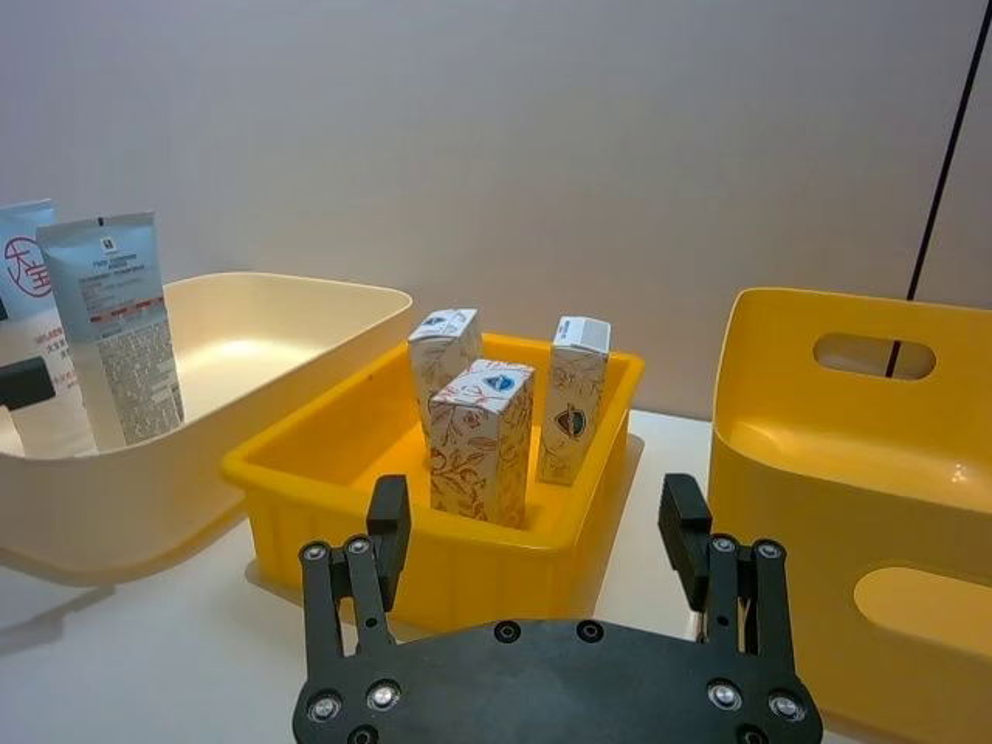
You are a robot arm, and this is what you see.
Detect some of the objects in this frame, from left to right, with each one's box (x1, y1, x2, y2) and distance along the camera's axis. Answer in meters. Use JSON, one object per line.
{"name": "cream plastic bin", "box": [0, 273, 412, 581], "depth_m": 0.631}
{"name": "blue white squeeze tube", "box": [0, 200, 95, 457], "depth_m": 0.375}
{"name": "blue white squeeze tube", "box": [37, 212, 183, 451], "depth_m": 0.347}
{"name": "yellow plastic bin", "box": [223, 335, 643, 631], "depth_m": 0.362}
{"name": "small patterned box", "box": [408, 308, 482, 440], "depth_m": 0.378}
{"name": "small patterned box", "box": [429, 360, 533, 527], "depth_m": 0.290}
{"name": "small patterned box", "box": [536, 316, 611, 485], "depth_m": 0.369}
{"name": "yellow plastic bin", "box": [710, 290, 992, 744], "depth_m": 0.198}

